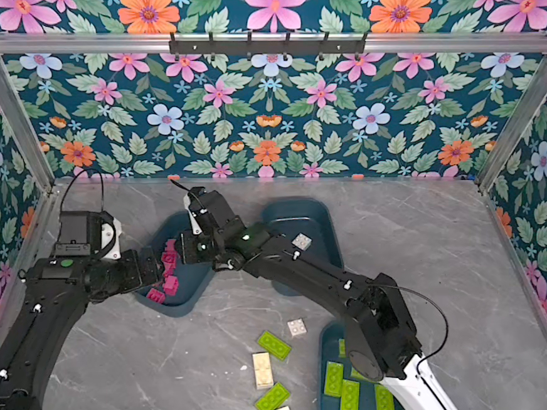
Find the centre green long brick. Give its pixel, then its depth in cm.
(335, 378), 88.4 cm
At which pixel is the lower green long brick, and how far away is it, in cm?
(278, 394), 87.0 cm
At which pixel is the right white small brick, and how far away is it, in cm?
(297, 328), 95.0 cm
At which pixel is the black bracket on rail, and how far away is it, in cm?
(249, 48), 93.3 cm
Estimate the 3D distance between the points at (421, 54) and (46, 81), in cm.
82.8
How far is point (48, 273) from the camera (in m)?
0.595
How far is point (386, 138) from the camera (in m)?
1.158
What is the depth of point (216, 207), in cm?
76.8
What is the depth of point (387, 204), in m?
1.174
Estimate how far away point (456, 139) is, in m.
1.165
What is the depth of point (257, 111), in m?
1.094
